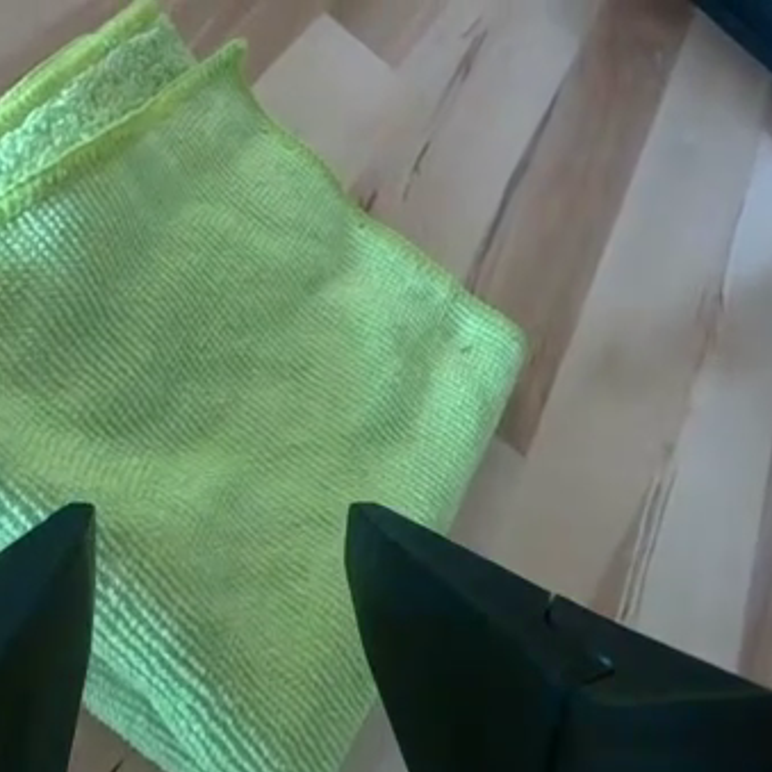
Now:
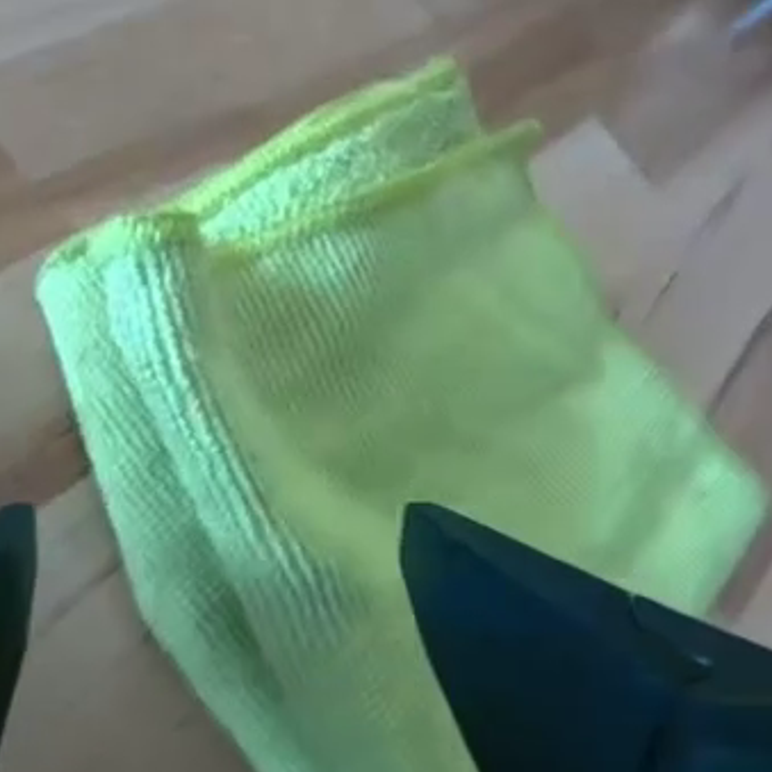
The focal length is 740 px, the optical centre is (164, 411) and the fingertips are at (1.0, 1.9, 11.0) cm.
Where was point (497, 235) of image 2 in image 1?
[226, 159]
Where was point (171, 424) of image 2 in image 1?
out of view
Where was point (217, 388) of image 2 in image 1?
out of view
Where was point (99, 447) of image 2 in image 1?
out of view
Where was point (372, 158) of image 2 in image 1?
[73, 119]
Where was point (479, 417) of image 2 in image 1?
[232, 338]
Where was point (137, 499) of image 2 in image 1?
out of view
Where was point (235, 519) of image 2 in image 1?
out of view
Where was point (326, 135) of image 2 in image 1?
[22, 108]
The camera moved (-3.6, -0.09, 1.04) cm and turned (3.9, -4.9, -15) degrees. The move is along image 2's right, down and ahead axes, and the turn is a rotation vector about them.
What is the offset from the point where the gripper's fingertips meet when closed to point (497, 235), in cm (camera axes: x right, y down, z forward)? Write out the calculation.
Match in image 1: (226, 159)
Lens distortion: small
Corrected for the turn = (226, 159) rotated by (-3.9, 4.9, 15) degrees = (344, 243)
Disparity in x = 344 - 497 = -153 px
Pixels from centre = 344 - 164 = 180 px
Depth = (focal length * move right - pixels from centre * move ahead) / disparity = (740 * (-3.6) - 180 * 1.04) / (-153) = (-2664 - 187.2) / (-153) = -2851.2 / (-153) = 18.6 cm
Right of the camera = (x - centre x) * depth / focal length = (497 - 164) * 18.6 / 740 = 8.4 cm
Down from the camera = (y - centre y) * depth / focal length = (235 - 411) * 18.6 / 740 = -4.4 cm
From the fingertips = (right, down, depth) - fingertips = (8.4, -4.4, 18.6) - (1.0, 1.9, 11.0) = (7.4, -6.3, 7.6) cm
Between the fingers? no
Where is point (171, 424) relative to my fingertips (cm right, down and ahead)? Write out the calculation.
Match in image 1: out of view, so can't triangulate
Depth by eye ~ 12.2 cm
Right of the camera = (x - centre x) * depth / focal length = (171 - 164) * 12.2 / 740 = 0.1 cm
Down from the camera = (y - centre y) * depth / focal length = (424 - 411) * 12.2 / 740 = 0.2 cm
From the fingertips = (right, down, depth) - fingertips = (0.1, 0.2, 12.2) - (1.0, 1.9, 11.0) = (-0.9, -1.7, 1.2) cm
Between the fingers? no
